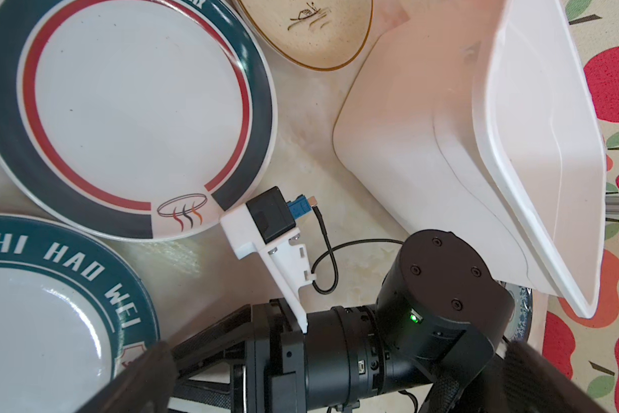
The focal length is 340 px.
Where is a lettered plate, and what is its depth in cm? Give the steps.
Pixel: (127, 97)
Opposite edges: (18, 185), (229, 7)
Size in pixels = sqrt((229 - 18)**2 + (185 - 7)**2) = 276 px
Real size ~ 17.5 cm
Depth = focal length * real size / size in pixels = 340 * 17.5 / 276 = 21.6 cm
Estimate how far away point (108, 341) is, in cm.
21.1
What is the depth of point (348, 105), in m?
0.36
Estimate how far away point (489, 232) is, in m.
0.32
